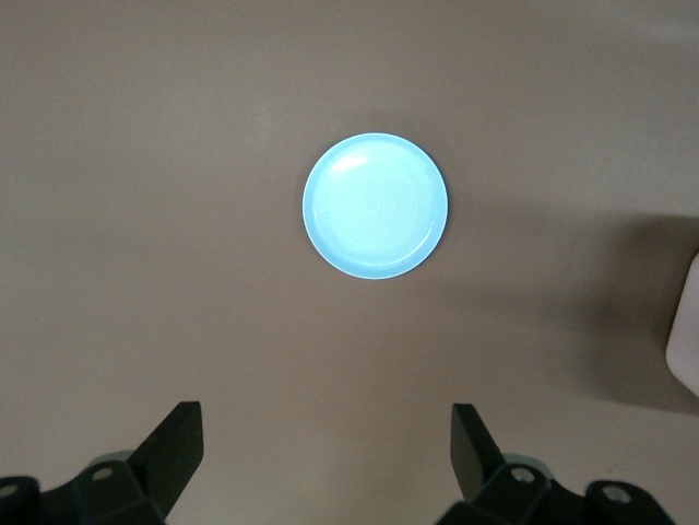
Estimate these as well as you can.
How far apart are the fingertips and the blue plate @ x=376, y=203, in cm? Just the number. -> 41.9
